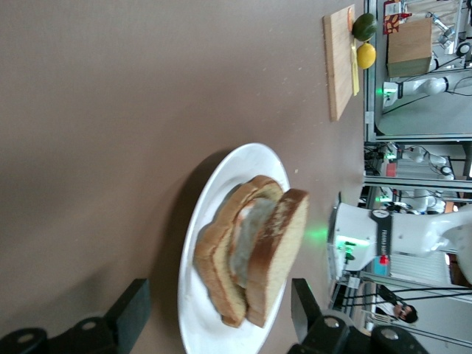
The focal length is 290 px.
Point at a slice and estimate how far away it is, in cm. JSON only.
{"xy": [281, 236], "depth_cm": 23.3}
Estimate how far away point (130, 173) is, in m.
0.191
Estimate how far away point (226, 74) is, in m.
0.287
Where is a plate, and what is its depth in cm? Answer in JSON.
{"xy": [205, 335], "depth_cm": 24.6}
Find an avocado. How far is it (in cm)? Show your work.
Position in the image: (364, 27)
Edge pixels: (357, 18), (373, 35)
Span in the image = √((373 - 357)² + (35 - 18)²) = 23 px
Actual span ≈ 6.6 cm
Distance = focal length × actual span / span in the image = 290 × 6.6 / 23 = 83.2 cm
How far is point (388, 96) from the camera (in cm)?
227.7
